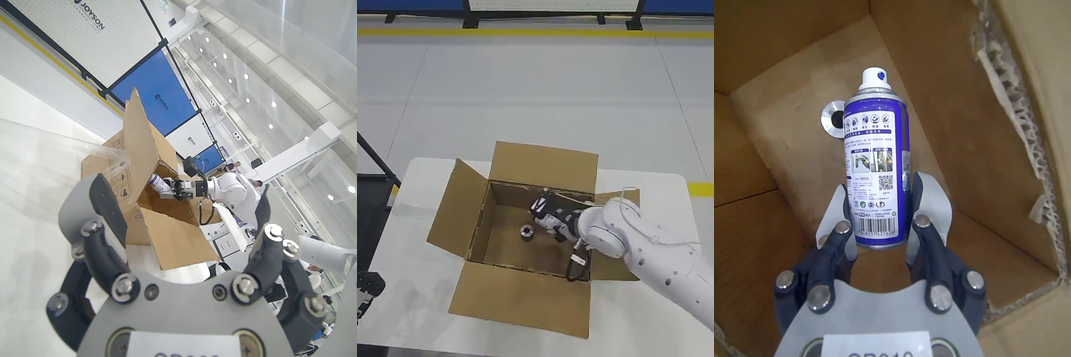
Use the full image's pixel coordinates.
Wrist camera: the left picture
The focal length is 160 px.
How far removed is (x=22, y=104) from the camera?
15.57 inches

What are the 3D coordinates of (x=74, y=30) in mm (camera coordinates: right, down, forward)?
(-1136, -1603, 1671)

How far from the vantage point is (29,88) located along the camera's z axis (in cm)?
127.7

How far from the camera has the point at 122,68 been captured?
85.59 inches

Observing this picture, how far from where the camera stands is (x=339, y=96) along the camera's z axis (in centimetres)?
414.8

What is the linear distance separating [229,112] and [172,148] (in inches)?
288.49

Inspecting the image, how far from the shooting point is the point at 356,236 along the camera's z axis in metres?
4.967

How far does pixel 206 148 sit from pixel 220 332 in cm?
463.7

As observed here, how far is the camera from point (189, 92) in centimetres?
290.6

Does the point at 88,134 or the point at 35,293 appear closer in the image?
the point at 35,293

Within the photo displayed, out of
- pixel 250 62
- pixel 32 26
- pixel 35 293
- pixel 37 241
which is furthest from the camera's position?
pixel 250 62

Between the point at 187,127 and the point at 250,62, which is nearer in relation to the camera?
the point at 187,127

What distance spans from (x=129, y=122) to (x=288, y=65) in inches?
268.67

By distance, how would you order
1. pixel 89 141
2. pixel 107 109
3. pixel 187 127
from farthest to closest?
pixel 187 127 > pixel 107 109 > pixel 89 141

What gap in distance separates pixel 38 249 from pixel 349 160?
6733 mm

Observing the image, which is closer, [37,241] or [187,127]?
[37,241]

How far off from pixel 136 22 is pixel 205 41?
21.673ft

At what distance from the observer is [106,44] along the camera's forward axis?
188.4cm

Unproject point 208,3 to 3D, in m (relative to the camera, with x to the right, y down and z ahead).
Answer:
(1.154, -7.089, 6.012)

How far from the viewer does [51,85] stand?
1525mm

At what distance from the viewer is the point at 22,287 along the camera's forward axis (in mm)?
227

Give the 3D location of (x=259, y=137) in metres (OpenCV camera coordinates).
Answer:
(3.460, -1.758, 6.716)

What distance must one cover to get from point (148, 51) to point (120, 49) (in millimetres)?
351
